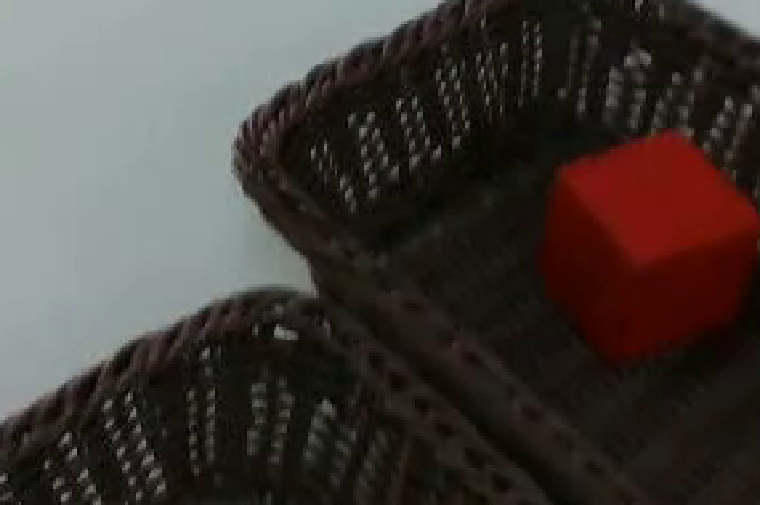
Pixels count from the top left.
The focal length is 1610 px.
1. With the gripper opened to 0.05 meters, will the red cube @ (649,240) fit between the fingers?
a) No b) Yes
a) No
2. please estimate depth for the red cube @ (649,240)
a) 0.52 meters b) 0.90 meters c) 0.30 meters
a) 0.52 meters
